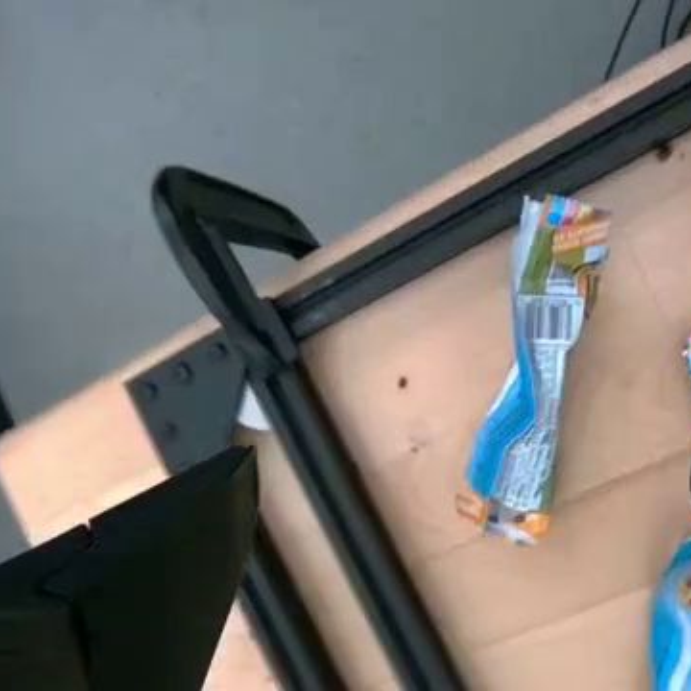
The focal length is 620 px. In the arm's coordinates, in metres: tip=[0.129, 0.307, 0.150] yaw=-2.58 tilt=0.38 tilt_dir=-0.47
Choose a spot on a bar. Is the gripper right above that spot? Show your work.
Bar: pixel (536, 365)
Going straight down, the gripper lands at: (515, 391)
Gap right in the picture ≈ 0.008 m
Gap up in the picture ≈ 0.011 m
Picture right, in the arm's axes = (cos(yaw), sin(yaw)) = (cos(-2.58), sin(-2.58)) = (-0.846, -0.533)
Picture up, in the arm's axes = (-sin(yaw), cos(yaw)) = (0.533, -0.846)
Move = gap right × picture right + gap up × picture up = 0.008 × (-0.846, -0.533) + 0.011 × (0.533, -0.846) = (-0.001, -0.014) m
Goal = tip + move = (0.129, 0.307) + (-0.001, -0.014) = (0.128, 0.293) m
Length of the move = √((-0.001)² + (-0.014)²) = 0.014 m
Lined up (within 0.02 m)? 0.014 < 0.02, so yes
